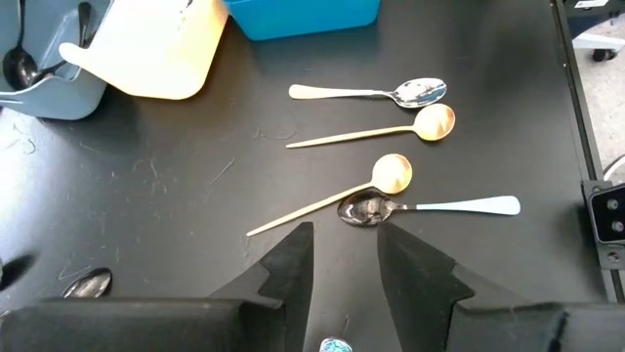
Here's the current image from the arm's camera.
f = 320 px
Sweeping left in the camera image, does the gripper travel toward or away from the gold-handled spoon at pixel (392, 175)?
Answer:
away from
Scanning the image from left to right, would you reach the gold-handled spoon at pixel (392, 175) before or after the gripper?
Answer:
after
